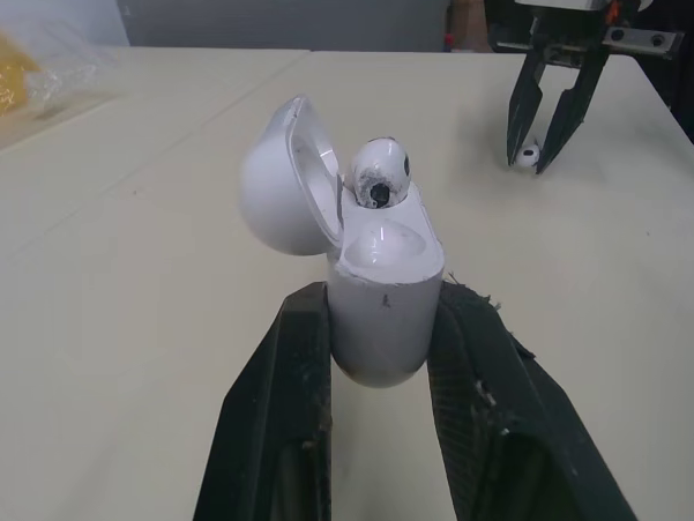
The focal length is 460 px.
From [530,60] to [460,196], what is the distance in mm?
93

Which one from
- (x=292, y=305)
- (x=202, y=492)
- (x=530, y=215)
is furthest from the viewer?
(x=530, y=215)

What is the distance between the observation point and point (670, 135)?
347 mm

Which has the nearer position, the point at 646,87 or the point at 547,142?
the point at 547,142

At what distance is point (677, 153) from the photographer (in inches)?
12.73

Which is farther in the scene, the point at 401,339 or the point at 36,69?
the point at 36,69

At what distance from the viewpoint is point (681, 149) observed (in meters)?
0.328

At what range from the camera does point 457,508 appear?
74 mm

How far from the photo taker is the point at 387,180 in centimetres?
8.4

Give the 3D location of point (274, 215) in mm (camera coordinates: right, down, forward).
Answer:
(-12, -8, 76)

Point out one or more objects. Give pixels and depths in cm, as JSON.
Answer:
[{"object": "earbud case", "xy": [385, 290], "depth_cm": 7.3}]

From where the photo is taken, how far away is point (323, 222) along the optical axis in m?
0.077

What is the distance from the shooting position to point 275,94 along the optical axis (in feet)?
1.580

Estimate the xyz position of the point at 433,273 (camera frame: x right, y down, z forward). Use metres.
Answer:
(0.014, 0.002, 0.074)

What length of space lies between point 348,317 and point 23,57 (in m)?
0.562

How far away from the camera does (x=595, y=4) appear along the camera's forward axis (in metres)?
0.222
